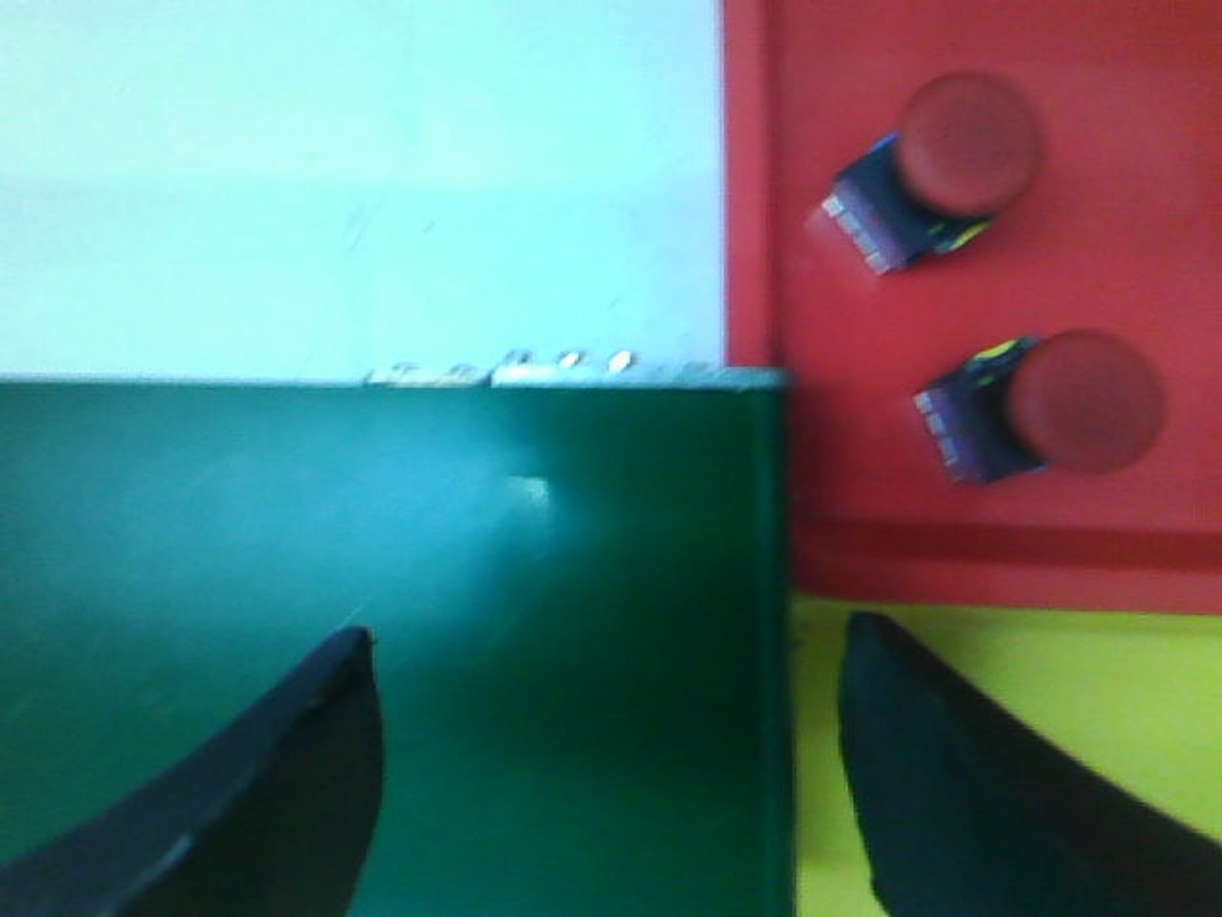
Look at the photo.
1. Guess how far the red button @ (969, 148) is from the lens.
Depth: 24.7 centimetres.
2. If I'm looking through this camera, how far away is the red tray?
That's 32.3 centimetres.
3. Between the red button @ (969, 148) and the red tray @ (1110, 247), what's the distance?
About 10.9 centimetres, straight-line.
